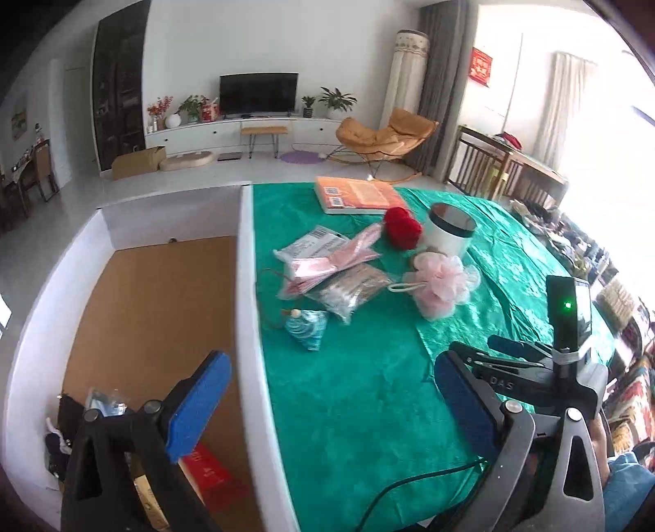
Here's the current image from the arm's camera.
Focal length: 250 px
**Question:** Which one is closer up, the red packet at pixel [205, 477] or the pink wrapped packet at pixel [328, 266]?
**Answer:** red packet

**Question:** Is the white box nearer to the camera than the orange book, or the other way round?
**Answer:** white box

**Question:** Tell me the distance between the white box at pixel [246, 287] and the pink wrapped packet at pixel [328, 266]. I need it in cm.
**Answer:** 14.2

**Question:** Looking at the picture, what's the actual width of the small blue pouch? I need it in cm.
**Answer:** 4.5

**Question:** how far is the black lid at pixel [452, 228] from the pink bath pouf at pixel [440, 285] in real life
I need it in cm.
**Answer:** 8.8

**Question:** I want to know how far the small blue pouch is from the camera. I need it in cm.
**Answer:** 27.2

